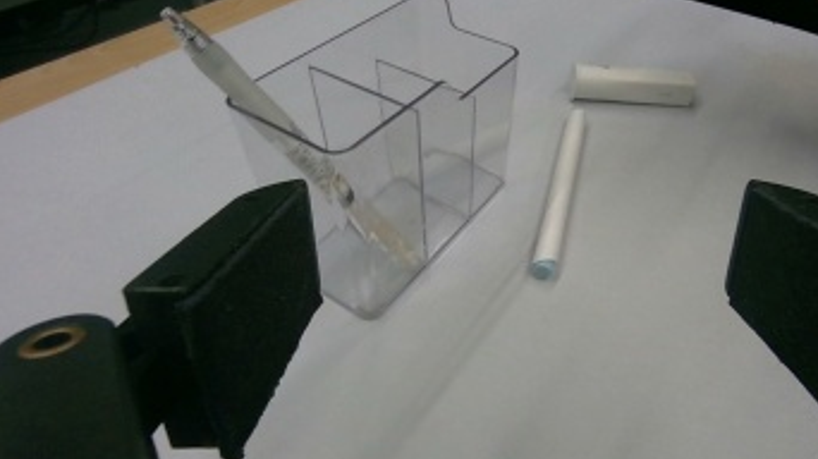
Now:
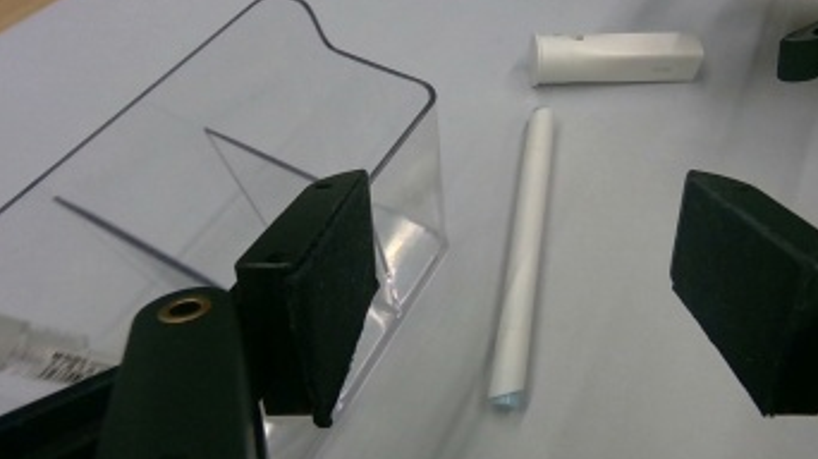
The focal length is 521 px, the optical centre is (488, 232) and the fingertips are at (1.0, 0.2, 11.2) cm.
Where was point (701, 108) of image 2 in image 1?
[695, 125]
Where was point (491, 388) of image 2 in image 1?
[535, 257]
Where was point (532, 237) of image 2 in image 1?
[567, 179]
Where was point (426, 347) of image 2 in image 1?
[489, 239]
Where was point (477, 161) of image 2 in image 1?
[528, 140]
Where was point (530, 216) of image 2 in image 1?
[566, 167]
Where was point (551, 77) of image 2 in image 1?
[584, 94]
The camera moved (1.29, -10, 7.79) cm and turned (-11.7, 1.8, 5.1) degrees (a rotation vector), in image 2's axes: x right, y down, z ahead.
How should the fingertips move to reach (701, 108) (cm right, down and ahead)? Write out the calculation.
In image 1: (695, 125)
Lens distortion: small
Without the rotation = (695, 125) rotated by (11.7, -1.8, -5.1) degrees = (674, -9)
Shift in y = -9 - 108 = -117 px
Pixels from centre = -9 - 232 = -241 px
Depth = (focal length × move down - pixels from centre × move ahead) / shift = (521 × (-10) - (-241) × 7.79) / (-117) = (-5210 - (-1877.39)) / (-117) = -3332.61 / (-117) = 28.5 cm
Right of the camera = (x - centre x) × depth / focal length = (701 - 488) × 28.5 / 521 = 11.7 cm
Down from the camera = (y - centre y) × depth / focal length = (108 - 232) × 28.5 / 521 = -6.8 cm
Offset = (right, down, depth) - fingertips = (11.7, -6.8, 28.5) - (1.0, 0.2, 11.2) = (10.7, -7.0, 17.3) cm
Would the fingertips close on that exact spot? no
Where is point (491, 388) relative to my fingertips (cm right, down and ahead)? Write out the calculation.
In image 1: (535, 257)
Lens distortion: small
Without the rotation = (535, 257) rotated by (11.7, -1.8, -5.1) degrees = (516, 147)
Shift in y = 147 - 388 = -241 px
Pixels from centre = 147 - 232 = -85 px
Depth = (focal length × move down - pixels from centre × move ahead) / shift = (521 × (-10) - (-85) × 7.79) / (-241) = (-5210 - (-662.15)) / (-241) = -4547.85 / (-241) = 18.9 cm
Right of the camera = (x - centre x) × depth / focal length = (491 - 488) × 18.9 / 521 = 0.1 cm
Down from the camera = (y - centre y) × depth / focal length = (388 - 232) × 18.9 / 521 = 5.7 cm
Offset = (right, down, depth) - fingertips = (0.1, 5.7, 18.9) - (1.0, 0.2, 11.2) = (-0.9, 5.5, 7.7) cm
Would the fingertips close on that exact spot? no
